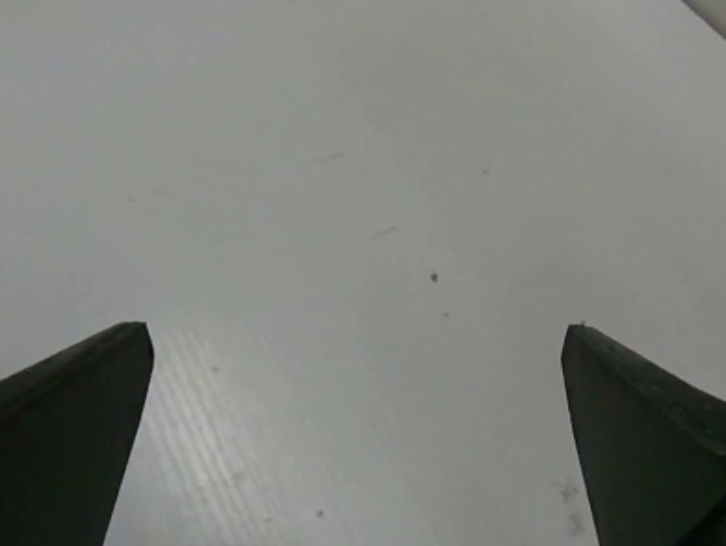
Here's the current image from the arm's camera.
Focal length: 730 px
Prompt: How far would I have to move to get from point x=387, y=242 to point x=660, y=481 in a straight line (centimeters)? Digits only.
Response: 31.6

Prompt: What distance is there between point x=82, y=439 and point x=6, y=129 (centimeters)? Digits only.
Response: 38.2

Prompt: what's the real distance point x=344, y=429 to point x=673, y=142
Report lengths in centimeters. Digits only.
Response: 28.9

Prompt: distance camera point x=660, y=481
Report lengths in centimeters. Digits only.
Response: 9.9

